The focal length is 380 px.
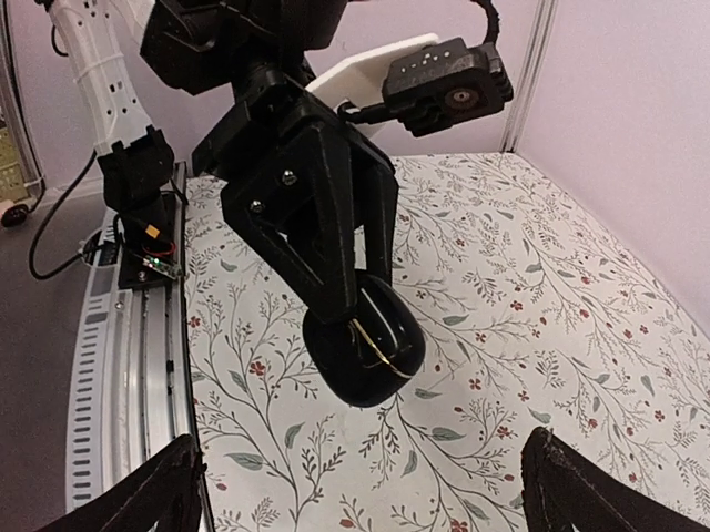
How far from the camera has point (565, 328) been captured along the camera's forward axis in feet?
1.37

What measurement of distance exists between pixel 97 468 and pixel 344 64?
14.05 inches

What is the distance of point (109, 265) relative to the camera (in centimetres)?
41.8

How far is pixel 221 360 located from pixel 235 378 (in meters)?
0.03

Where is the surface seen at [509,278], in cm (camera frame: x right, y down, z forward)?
(20.3, 2.0, 47.6)

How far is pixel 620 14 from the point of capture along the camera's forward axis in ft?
1.56

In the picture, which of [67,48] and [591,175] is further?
[591,175]

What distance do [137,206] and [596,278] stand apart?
2.088 ft

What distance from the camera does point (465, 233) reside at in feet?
1.77

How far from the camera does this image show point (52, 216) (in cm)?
48.0

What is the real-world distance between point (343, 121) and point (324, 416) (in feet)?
0.82

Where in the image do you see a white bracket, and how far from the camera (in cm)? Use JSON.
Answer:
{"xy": [355, 78], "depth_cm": 16.4}

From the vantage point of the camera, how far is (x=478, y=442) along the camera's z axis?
0.31 metres

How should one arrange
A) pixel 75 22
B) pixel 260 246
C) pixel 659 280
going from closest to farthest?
pixel 260 246 → pixel 75 22 → pixel 659 280

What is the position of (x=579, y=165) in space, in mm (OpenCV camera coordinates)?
(458, -202, 669)

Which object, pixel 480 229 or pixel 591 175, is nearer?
pixel 480 229

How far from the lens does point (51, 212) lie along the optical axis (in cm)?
45.8

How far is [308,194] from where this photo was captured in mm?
164
